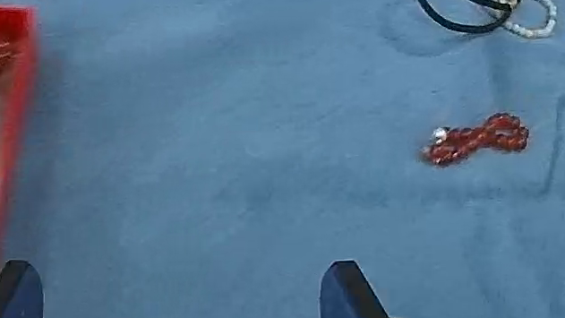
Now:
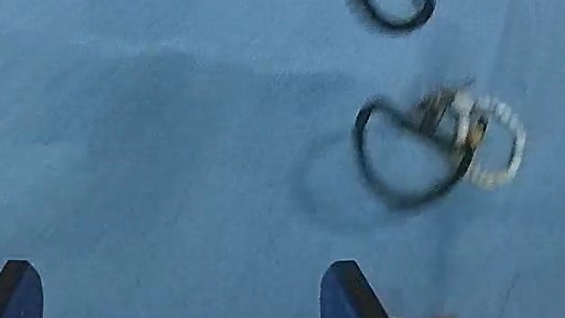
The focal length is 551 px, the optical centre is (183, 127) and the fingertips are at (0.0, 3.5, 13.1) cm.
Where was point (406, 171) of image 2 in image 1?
[461, 14]
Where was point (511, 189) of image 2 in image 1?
[551, 40]
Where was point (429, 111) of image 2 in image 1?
out of view
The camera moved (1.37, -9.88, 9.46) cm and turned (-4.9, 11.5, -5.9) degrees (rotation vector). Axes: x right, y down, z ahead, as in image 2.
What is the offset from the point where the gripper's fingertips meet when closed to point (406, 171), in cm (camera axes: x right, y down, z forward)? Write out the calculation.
In image 1: (461, 14)
Lens distortion: large, but it mostly cancels out here
Corrected for the turn = (461, 14) rotated by (4.9, -11.5, 5.9) degrees = (349, -3)
Disparity in y = -3 - 171 = -174 px
Pixels from centre = -3 - 127 = -130 px
Depth = (focal length * move down - pixels from centre * move ahead) / disparity = (551 * (-9.88) - (-130) * 9.46) / (-174) = (-5443.88 - (-1229.8)) / (-174) = -4214.08 / (-174) = 24.2 cm
Right of the camera ~ 10.4 cm
Down from the camera ~ 2.0 cm
Offset = (right, down, depth) - fingertips = (10.4, 2.0, 24.2) - (0.0, 3.5, 13.1) = (10.4, -1.5, 11.1) cm
Between the fingers? no
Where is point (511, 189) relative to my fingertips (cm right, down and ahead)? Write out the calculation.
In image 1: (551, 40)
Lens distortion: too large to triangulate
Estimated depth ~ 26.1 cm
Right of the camera ~ 17.9 cm
Down from the camera ~ 3.4 cm
Offset = (right, down, depth) - fingertips = (17.9, 3.4, 26.1) - (0.0, 3.5, 13.1) = (17.9, -0.1, 13.0) cm
Between the fingers? no
